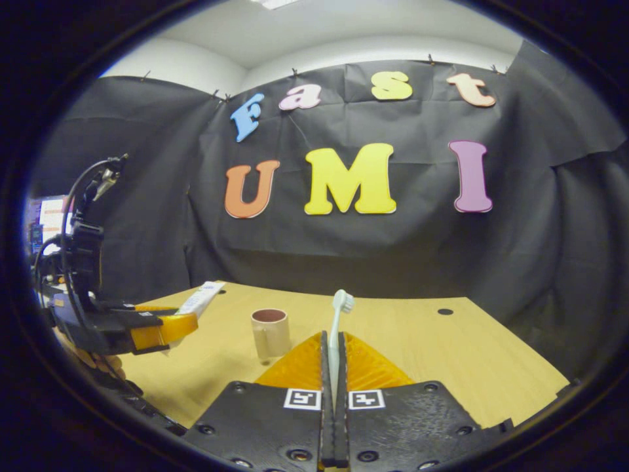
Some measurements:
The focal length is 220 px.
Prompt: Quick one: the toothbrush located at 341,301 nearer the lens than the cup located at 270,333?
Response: yes

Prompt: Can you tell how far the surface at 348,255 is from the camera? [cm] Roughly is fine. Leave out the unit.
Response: 77

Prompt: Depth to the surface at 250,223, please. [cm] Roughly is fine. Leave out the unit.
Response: 95

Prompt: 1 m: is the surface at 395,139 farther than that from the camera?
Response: no

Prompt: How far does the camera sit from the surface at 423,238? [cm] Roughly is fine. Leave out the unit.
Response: 66

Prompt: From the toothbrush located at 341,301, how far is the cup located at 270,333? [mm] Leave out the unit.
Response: 253

